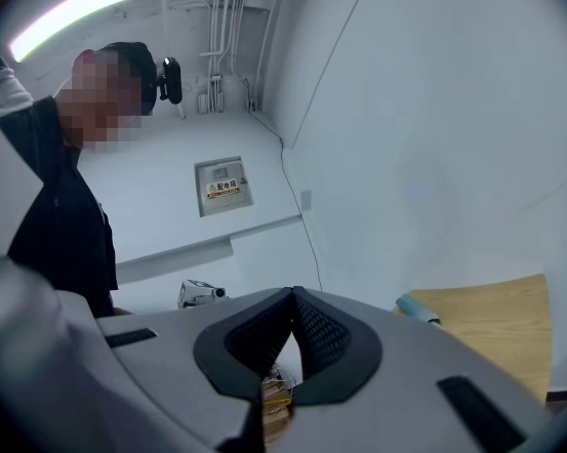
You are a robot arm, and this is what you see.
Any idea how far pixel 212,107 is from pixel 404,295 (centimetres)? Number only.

242.1

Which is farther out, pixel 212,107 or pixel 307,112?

pixel 212,107

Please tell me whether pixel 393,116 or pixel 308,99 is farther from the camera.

pixel 308,99

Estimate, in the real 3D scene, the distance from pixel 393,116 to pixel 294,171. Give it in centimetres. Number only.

100.7

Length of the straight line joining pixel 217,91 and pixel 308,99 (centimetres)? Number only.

114.4

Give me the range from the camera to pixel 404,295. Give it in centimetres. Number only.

54.9

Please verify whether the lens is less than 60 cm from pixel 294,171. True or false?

False.

